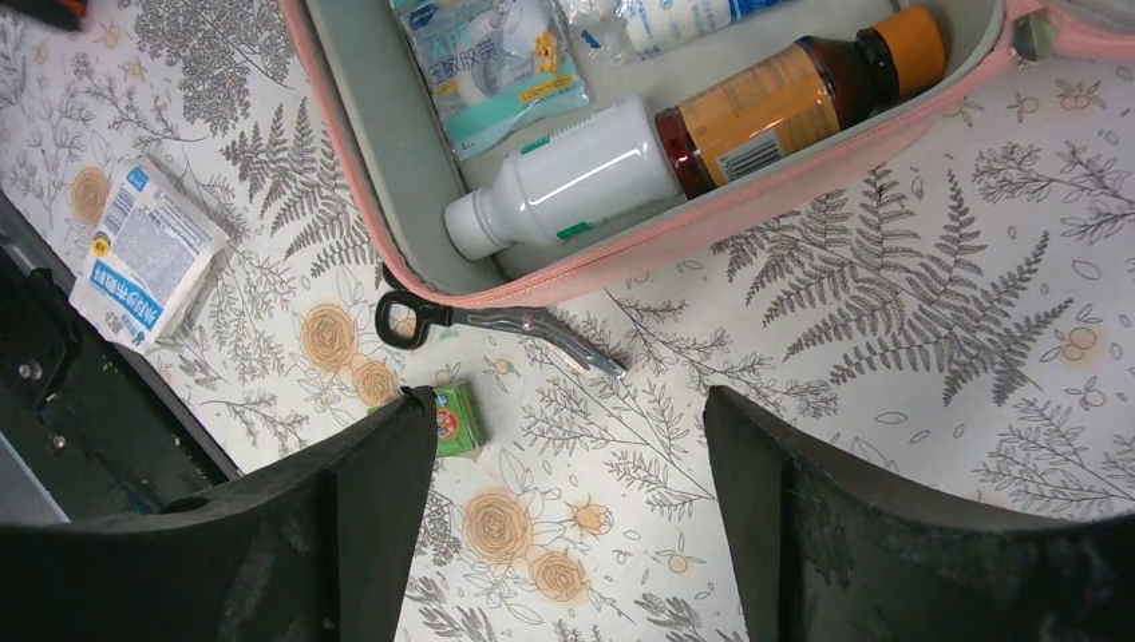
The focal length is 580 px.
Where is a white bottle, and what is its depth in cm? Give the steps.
Location: (589, 173)
Edge pixels: (447, 228), (659, 143)
Span in pixels = √((659 - 447)² + (228 - 143)²) = 228 px
Physical span ≈ 10.0 cm
Depth = focal length × physical span / span in pixels = 580 × 10.0 / 228 = 25.4 cm
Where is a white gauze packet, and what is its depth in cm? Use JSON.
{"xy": [155, 241], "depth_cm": 35.2}
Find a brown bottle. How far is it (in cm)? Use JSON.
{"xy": [810, 92], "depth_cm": 20.4}
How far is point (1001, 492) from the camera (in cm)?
23.9
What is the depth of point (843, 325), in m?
0.25
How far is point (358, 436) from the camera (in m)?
0.11
